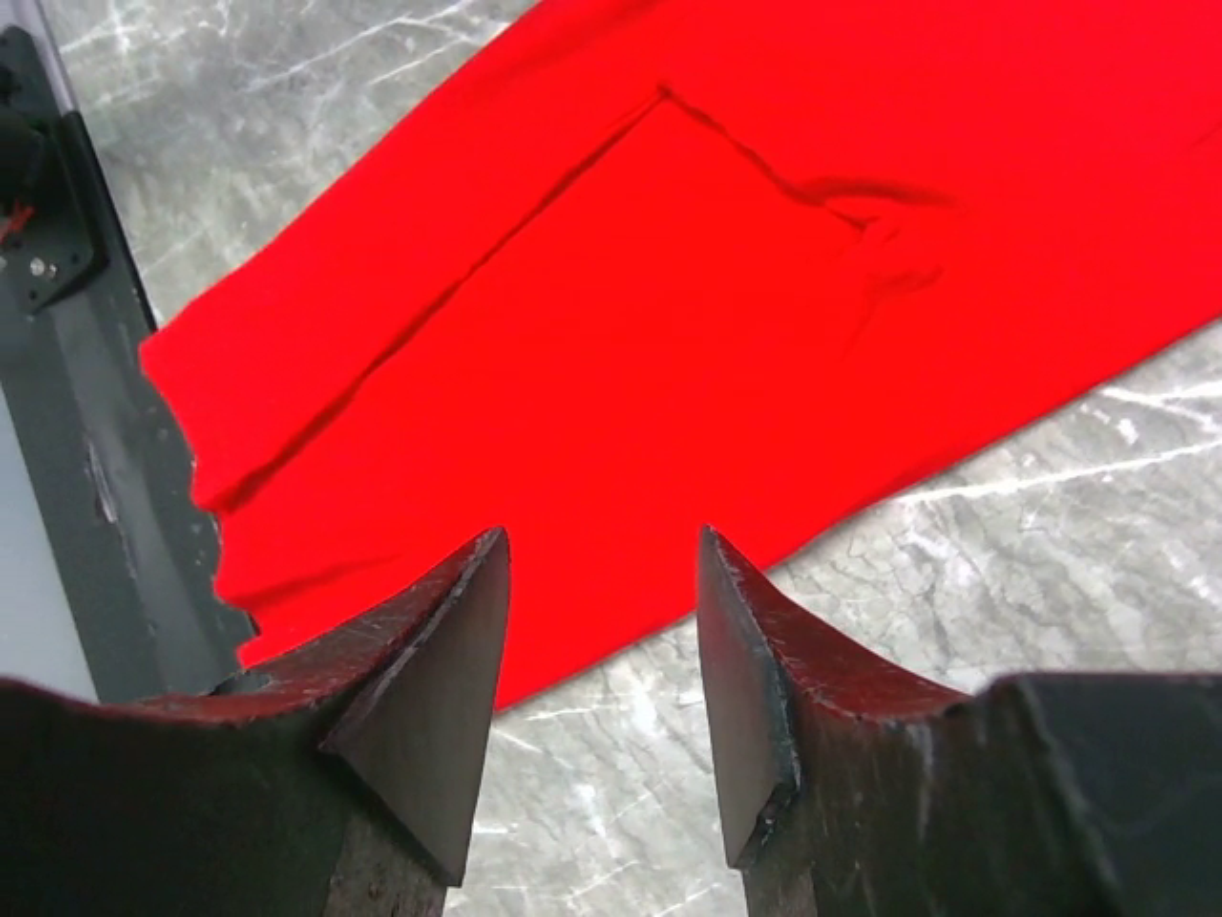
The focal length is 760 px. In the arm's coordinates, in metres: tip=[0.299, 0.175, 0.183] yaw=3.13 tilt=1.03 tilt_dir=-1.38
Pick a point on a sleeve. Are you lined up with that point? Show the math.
Sleeve: pixel (264, 354)
Spot straight below the gripper: (751, 546)
Offset right in the image ≈ -0.258 m
Offset up in the image ≈ 0.102 m
Image right, in the arm's axes = (cos(yaw), sin(yaw)) = (cos(3.13), sin(3.13)) = (-1.000, 0.012)
Image up, in the arm's axes = (-sin(yaw), cos(yaw)) = (-0.012, -1.000)
Move = offset right × image right + offset up × image up = -0.258 × (-1.000, 0.012) + 0.102 × (-0.012, -1.000) = (0.257, -0.105) m
New position = tip + move = (0.299, 0.175) + (0.257, -0.105) = (0.556, 0.070) m
Length of the move = √(0.257² + (-0.105)²) = 0.278 m
Lined up (within 0.02 m)? 0.278 ≥ 0.02, so no
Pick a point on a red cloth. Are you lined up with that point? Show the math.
Red cloth: pixel (690, 266)
Spot straight below the gripper: (751, 546)
Offset right in the image ≈ -0.023 m
Offset up in the image ≈ 0.121 m
Image right, in the arm's axes = (cos(yaw), sin(yaw)) = (cos(3.13), sin(3.13)) = (-1.000, 0.012)
Image up, in the arm's axes = (-sin(yaw), cos(yaw)) = (-0.012, -1.000)
Move = offset right × image right + offset up × image up = -0.023 × (-1.000, 0.012) + 0.121 × (-0.012, -1.000) = (0.022, -0.121) m
New position = tip + move = (0.299, 0.175) + (0.022, -0.121) = (0.321, 0.054) m
Length of the move = √(0.022² + (-0.121)²) = 0.123 m
Lined up (within 0.02 m)? 0.123 ≥ 0.02, so no
